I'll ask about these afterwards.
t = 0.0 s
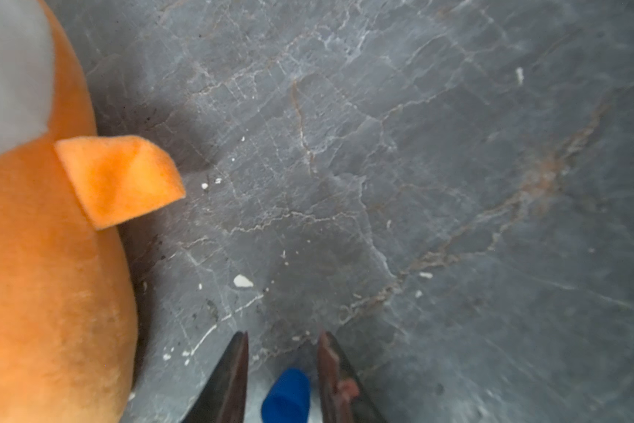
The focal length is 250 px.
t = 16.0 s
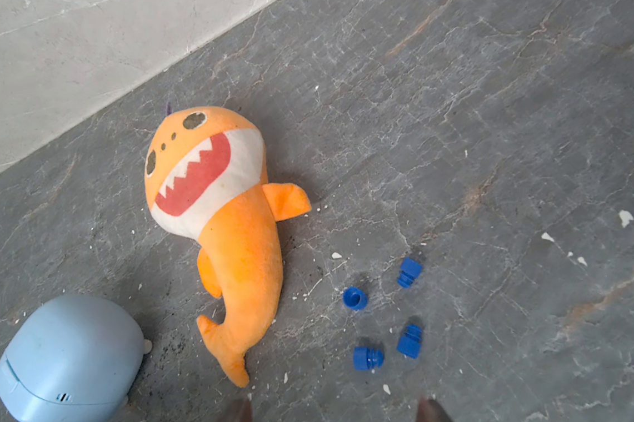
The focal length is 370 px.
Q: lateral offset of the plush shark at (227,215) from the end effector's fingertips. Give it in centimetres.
For the plush shark at (227,215): 8.9cm to the left.
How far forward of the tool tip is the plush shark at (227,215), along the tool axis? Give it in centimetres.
Still 20.0cm.
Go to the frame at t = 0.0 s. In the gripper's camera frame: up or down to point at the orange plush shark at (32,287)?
Move the hand up.
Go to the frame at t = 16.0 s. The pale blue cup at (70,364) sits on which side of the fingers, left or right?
left
